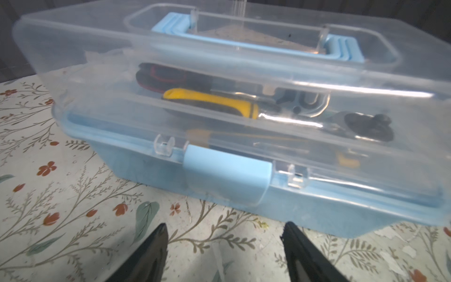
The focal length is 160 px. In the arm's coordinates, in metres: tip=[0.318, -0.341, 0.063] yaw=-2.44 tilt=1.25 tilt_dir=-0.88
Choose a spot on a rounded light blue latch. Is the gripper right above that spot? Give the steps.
Rounded light blue latch: at (227, 176)
Spot straight below the gripper: (222, 254)
Gap right in the image ≈ 0.001 m
Gap up in the image ≈ 0.018 m
Image right, in the arm's axes = (cos(yaw), sin(yaw)) = (cos(-2.44), sin(-2.44)) = (-0.764, -0.645)
Image up, in the arm's axes = (-sin(yaw), cos(yaw)) = (0.645, -0.764)
Move = gap right × image right + gap up × image up = 0.001 × (-0.764, -0.645) + 0.018 × (0.645, -0.764) = (0.011, -0.014) m
Target = tip + move = (0.318, -0.341) + (0.011, -0.014) = (0.329, -0.355) m
Length of the move = √(0.011² + (-0.014)²) = 0.018 m
Lined up (within 0.02 m)? 0.018 < 0.02, so yes
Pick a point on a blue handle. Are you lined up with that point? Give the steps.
Blue handle: at (342, 46)
Spot straight below the gripper: (222, 254)
Gap right in the image ≈ 0.064 m
Gap up in the image ≈ 0.069 m
Image right, in the arm's axes = (cos(yaw), sin(yaw)) = (cos(-2.44), sin(-2.44)) = (-0.764, -0.645)
Image up, in the arm's axes = (-sin(yaw), cos(yaw)) = (0.645, -0.764)
Move = gap right × image right + gap up × image up = 0.064 × (-0.764, -0.645) + 0.069 × (0.645, -0.764) = (-0.004, -0.094) m
Target = tip + move = (0.318, -0.341) + (-0.004, -0.094) = (0.314, -0.435) m
Length of the move = √((-0.004)² + (-0.094)²) = 0.094 m
Lined up (within 0.02 m)? 0.094 ≥ 0.02, so no
